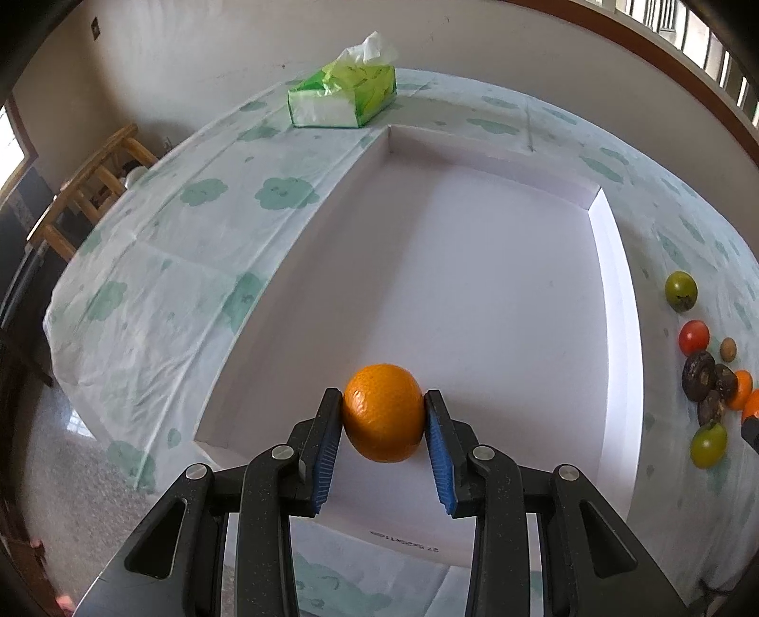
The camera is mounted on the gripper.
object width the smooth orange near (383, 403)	3.0 cm
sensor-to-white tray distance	17.8 cm
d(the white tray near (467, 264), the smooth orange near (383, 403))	11.5 cm
